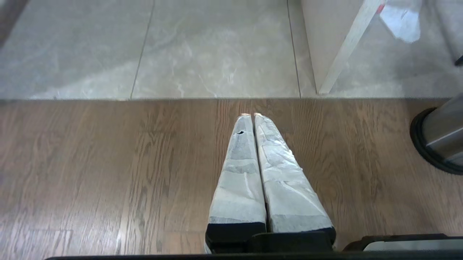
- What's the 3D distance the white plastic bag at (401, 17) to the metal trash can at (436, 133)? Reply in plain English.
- The white plastic bag at (401, 17) and the metal trash can at (436, 133) sit about 23.7 inches from each other.
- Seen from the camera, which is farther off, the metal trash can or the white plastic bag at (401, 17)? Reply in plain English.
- Between the metal trash can and the white plastic bag at (401, 17), the greater distance from the camera belongs to the white plastic bag.
